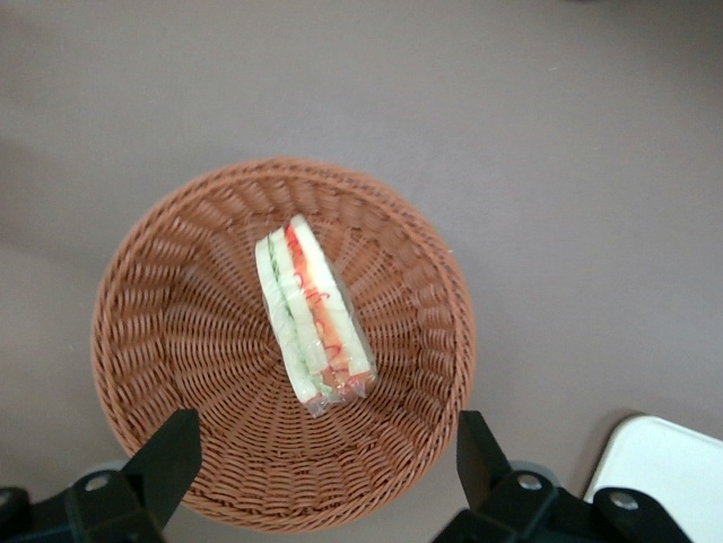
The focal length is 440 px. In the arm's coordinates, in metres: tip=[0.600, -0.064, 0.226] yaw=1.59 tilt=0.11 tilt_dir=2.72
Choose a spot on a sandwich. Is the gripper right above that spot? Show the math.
Sandwich: at (312, 319)
Going straight down, the gripper lands at: (335, 353)
Error right in the picture ~ -0.015 m
Error up in the picture ~ 0.018 m
Picture right, in the arm's axes = (cos(yaw), sin(yaw)) = (cos(1.59), sin(1.59)) = (-0.019, 1.000)
Picture up, in the arm's axes = (-sin(yaw), cos(yaw)) = (-1.000, -0.019)
Move = error right * picture right + error up * picture up = -0.015 * (-0.019, 1.000) + 0.018 * (-1.000, -0.019) = (-0.018, -0.015) m
Goal = tip + move = (0.600, -0.064) + (-0.018, -0.015) = (0.582, -0.079) m
Distance to move = sqrt((-0.018)**2 + (-0.015)**2) = 0.023 m
Lined up (within 0.02 m)? 0.023 >= 0.02, so no
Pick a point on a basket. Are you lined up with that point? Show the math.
Basket: at (168, 339)
Going straight down, the gripper lands at: (335, 353)
Error right in the picture ~ -0.143 m
Error up in the picture ~ -0.012 m, ignoring height (the point only appears above the landing spot because of the viewpoint)
Picture right, in the arm's axes = (cos(yaw), sin(yaw)) = (cos(1.59), sin(1.59)) = (-0.019, 1.000)
Picture up, in the arm's axes = (-sin(yaw), cos(yaw)) = (-1.000, -0.019)
Move = error right * picture right + error up * picture up = -0.143 * (-0.019, 1.000) + (-0.012) * (-1.000, -0.019) = (0.015, -0.143) m
Goal = tip + move = (0.600, -0.064) + (0.015, -0.143) = (0.615, -0.207) m
Distance to move = sqrt(0.015**2 + (-0.143)**2) = 0.144 m
Lined up (within 0.02 m)? 0.144 >= 0.02, so no
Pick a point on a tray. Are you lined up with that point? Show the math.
Tray: at (665, 464)
Going straight down, the gripper lands at: (335, 353)
Error right in the picture ~ 0.312 m
Error up in the picture ~ -0.145 m
Picture right, in the arm's axes = (cos(yaw), sin(yaw)) = (cos(1.59), sin(1.59)) = (-0.019, 1.000)
Picture up, in the arm's axes = (-sin(yaw), cos(yaw)) = (-1.000, -0.019)
Move = error right * picture right + error up * picture up = 0.312 * (-0.019, 1.000) + (-0.145) * (-1.000, -0.019) = (0.139, 0.315) m
Goal = tip + move = (0.600, -0.064) + (0.139, 0.315) = (0.739, 0.251) m
Distance to move = sqrt(0.139**2 + 0.315**2) = 0.344 m
Lined up (within 0.02 m)? 0.344 >= 0.02, so no
